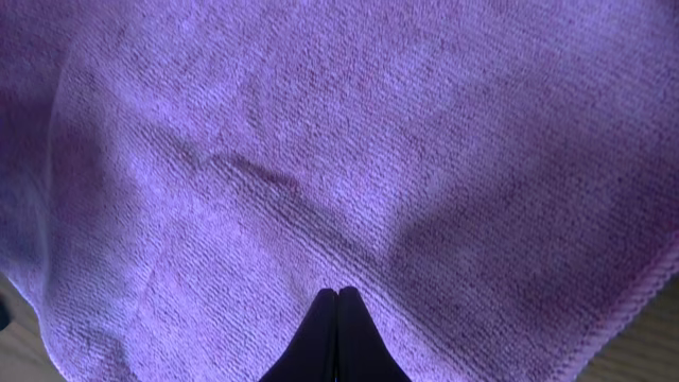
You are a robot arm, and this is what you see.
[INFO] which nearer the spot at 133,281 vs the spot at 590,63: spot at 590,63
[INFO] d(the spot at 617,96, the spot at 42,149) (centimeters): 26.2
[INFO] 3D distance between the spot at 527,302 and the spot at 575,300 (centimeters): 1.3
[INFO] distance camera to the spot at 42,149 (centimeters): 19.1
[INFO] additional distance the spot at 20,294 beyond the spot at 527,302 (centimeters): 9.4
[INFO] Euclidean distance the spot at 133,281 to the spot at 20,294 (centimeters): 9.4
